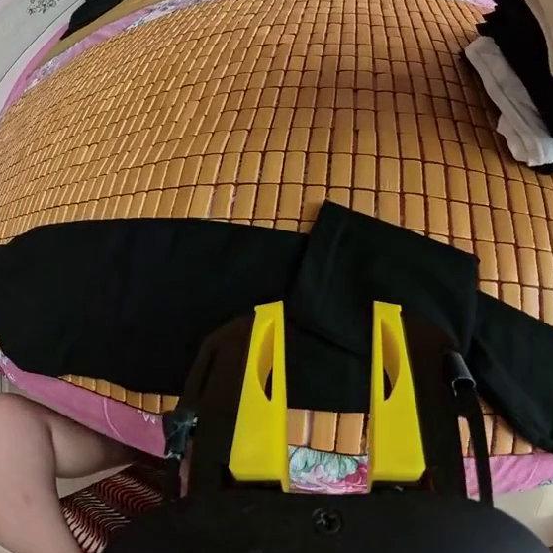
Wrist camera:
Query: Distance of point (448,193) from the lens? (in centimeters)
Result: 26.0 centimeters
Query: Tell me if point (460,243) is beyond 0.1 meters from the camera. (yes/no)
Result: yes
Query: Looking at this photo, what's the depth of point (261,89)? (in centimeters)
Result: 36.9 centimeters
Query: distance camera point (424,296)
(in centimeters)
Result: 23.3 centimeters
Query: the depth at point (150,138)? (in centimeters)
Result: 39.8 centimeters
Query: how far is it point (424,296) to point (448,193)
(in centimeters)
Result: 12.6 centimeters
